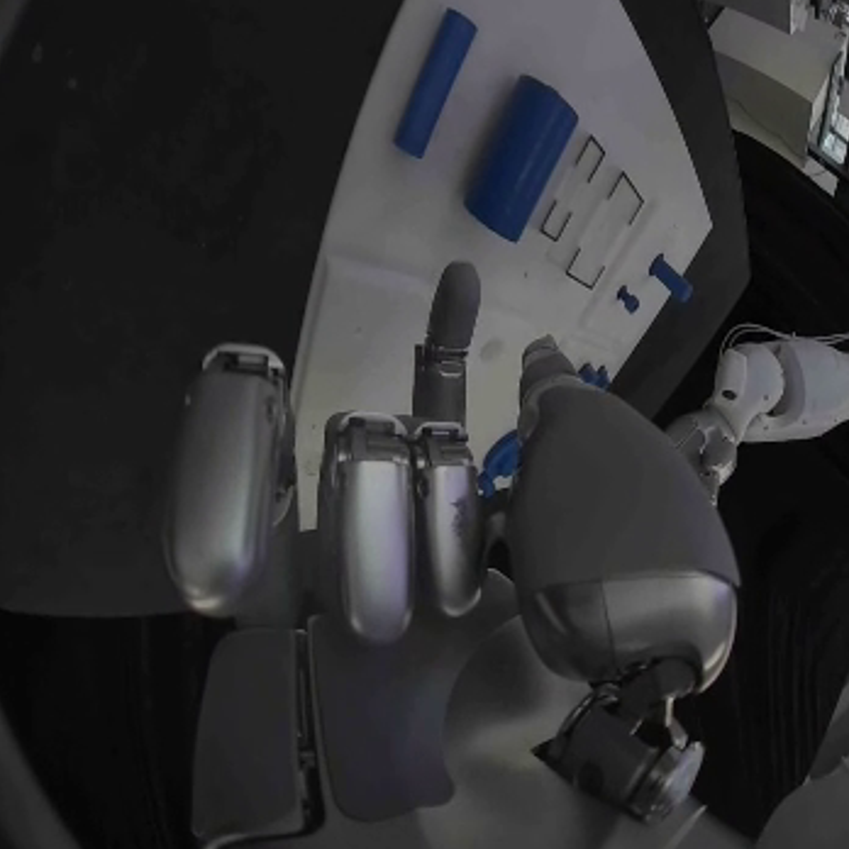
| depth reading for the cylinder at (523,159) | 5.2in. |
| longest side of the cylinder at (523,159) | 2.3in. |
